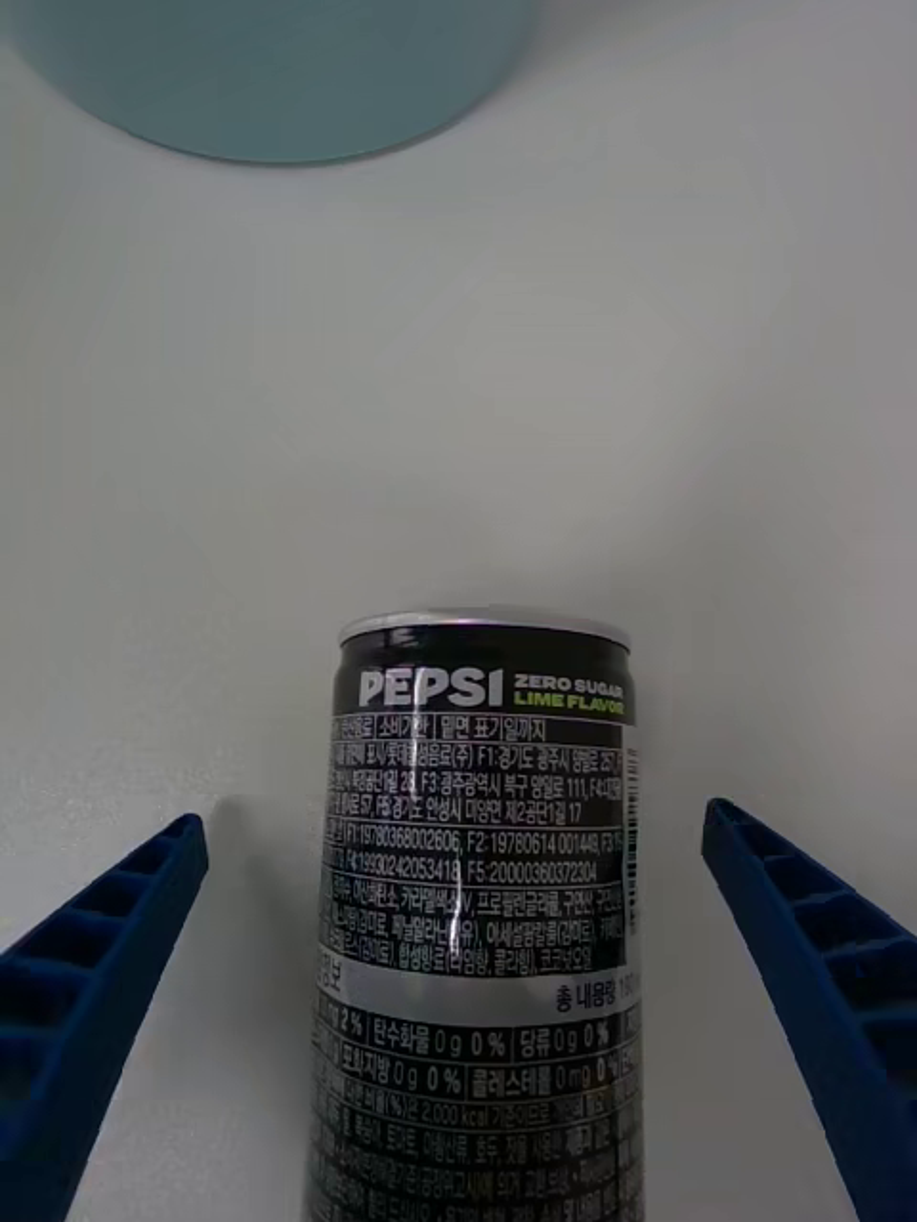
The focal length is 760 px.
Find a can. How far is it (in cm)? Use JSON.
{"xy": [486, 898], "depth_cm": 10.1}
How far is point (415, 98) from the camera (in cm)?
17.8
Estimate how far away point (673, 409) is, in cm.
18.0
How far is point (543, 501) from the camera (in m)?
0.17
